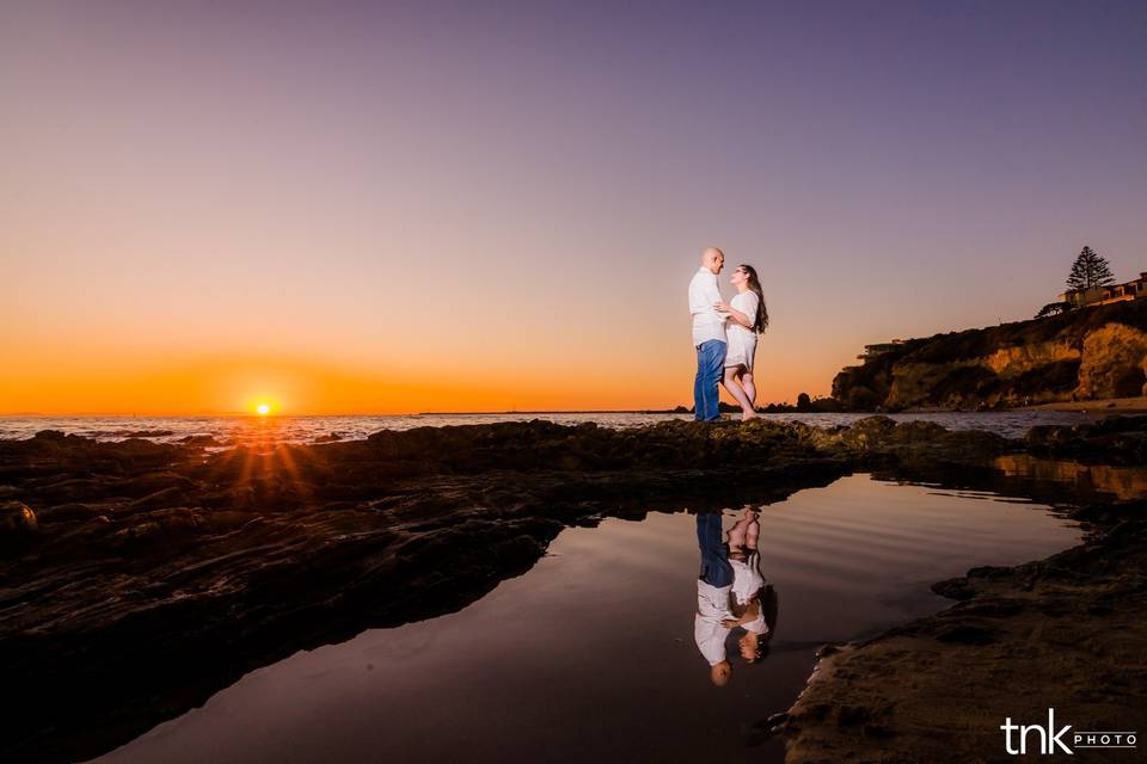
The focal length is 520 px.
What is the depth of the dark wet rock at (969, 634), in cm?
203.3
